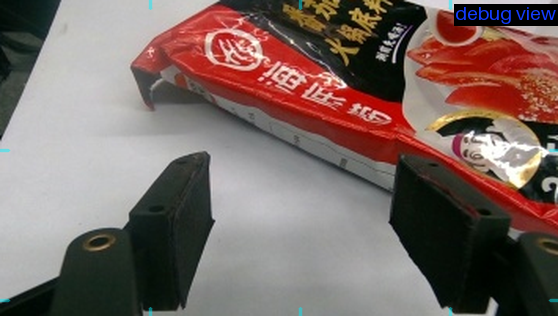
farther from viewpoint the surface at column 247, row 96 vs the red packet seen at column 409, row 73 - the red packet seen at column 409, row 73
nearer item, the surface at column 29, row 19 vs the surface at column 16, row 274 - the surface at column 16, row 274
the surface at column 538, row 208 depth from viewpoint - 4.3 in
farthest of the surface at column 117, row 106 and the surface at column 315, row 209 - the surface at column 117, row 106
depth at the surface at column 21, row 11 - 43.8 in
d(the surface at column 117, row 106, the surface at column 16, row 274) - 3.4 in
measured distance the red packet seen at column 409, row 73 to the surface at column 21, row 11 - 55.1 in
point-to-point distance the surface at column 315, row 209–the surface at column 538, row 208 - 2.9 in
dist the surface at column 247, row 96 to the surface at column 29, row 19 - 54.4 in
